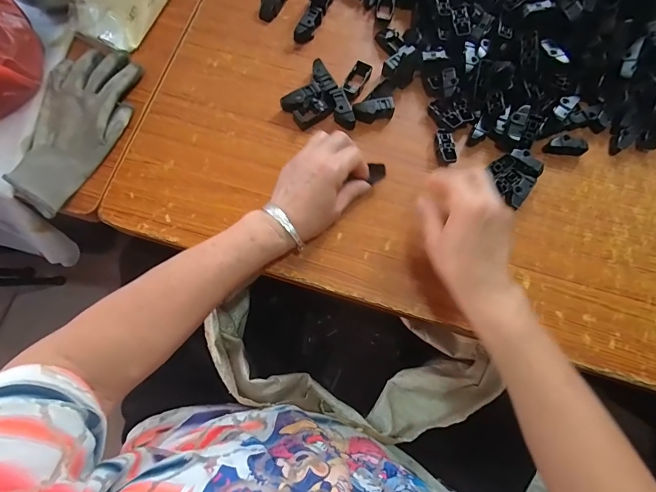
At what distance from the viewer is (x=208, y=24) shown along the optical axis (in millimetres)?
510

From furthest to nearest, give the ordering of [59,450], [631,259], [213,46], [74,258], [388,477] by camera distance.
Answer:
[74,258]
[213,46]
[631,259]
[388,477]
[59,450]

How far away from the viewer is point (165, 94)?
1.572 ft

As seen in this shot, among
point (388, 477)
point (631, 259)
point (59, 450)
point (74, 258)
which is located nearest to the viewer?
point (59, 450)

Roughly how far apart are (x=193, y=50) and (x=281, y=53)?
115 mm

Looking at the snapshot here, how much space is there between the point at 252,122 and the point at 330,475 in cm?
39.1

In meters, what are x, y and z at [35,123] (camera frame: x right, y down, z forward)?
(-0.358, -0.150, 0.461)

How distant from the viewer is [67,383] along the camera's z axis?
0.27 metres

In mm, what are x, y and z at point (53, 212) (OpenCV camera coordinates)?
(-305, -37, 418)

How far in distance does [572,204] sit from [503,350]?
0.24 m

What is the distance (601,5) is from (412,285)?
38.9cm

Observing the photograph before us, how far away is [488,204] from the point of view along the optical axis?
332mm

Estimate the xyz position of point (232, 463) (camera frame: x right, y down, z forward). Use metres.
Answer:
(-0.066, 0.149, 0.259)

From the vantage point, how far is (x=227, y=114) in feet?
1.56

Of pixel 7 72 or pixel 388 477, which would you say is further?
pixel 7 72

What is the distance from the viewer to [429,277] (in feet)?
1.38

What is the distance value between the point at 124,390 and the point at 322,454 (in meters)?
0.18

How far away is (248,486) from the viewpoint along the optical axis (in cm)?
24.4

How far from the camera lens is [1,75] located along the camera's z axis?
1.411ft

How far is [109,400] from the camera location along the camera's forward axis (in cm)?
31.0

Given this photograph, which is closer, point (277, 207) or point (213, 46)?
point (277, 207)

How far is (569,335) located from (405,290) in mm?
185
